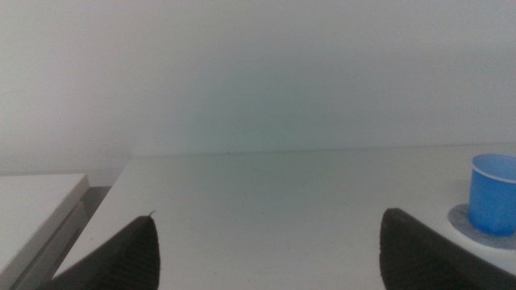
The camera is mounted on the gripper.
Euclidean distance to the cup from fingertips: 37.9 centimeters
